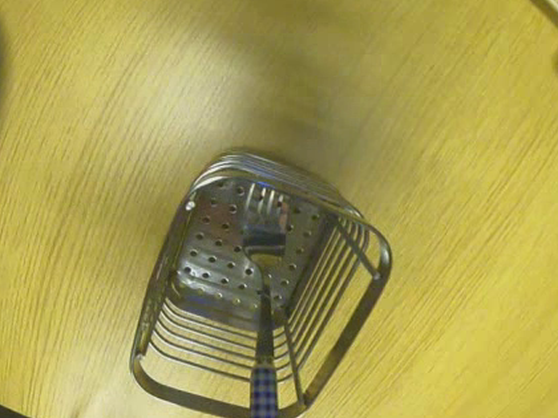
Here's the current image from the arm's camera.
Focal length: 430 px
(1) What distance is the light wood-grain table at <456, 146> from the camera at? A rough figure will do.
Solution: 240 mm.
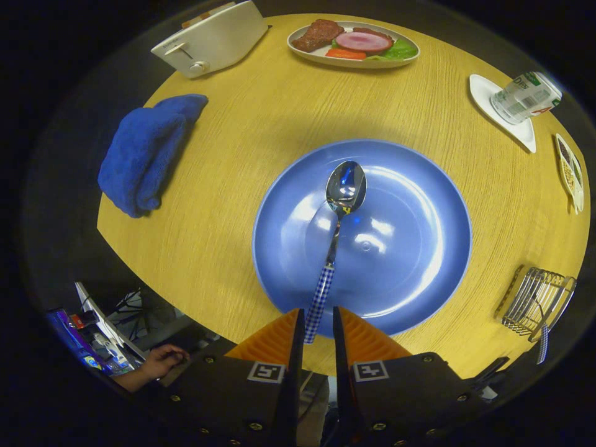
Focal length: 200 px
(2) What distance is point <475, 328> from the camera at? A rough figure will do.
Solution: 148 mm.
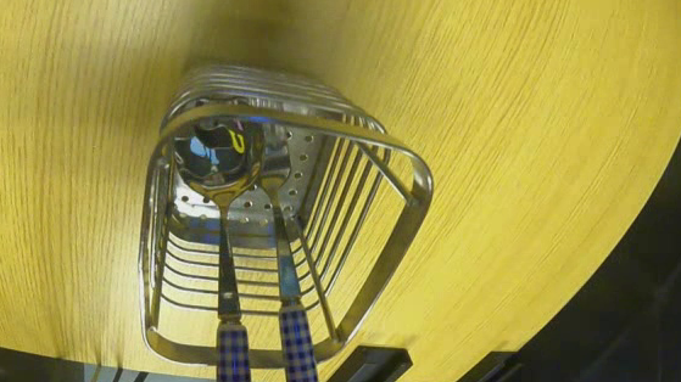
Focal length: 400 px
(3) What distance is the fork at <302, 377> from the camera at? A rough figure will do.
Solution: 125 mm.
